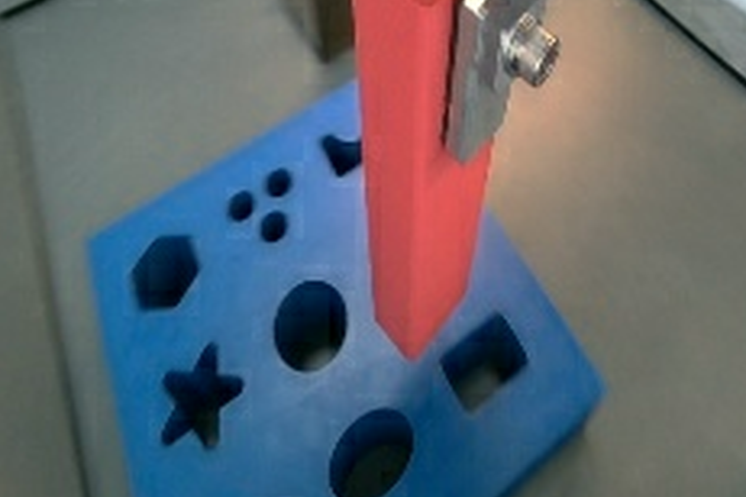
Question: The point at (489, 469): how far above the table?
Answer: 4.9 centimetres

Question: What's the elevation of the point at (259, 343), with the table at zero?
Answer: 4.9 centimetres

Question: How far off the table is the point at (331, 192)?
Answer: 4.9 centimetres

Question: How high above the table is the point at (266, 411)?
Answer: 4.9 centimetres

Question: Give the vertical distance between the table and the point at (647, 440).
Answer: 0.0 centimetres

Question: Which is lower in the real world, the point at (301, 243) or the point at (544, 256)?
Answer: the point at (544, 256)

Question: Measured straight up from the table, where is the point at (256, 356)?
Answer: 5.0 centimetres

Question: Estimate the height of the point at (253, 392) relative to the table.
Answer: 4.9 centimetres

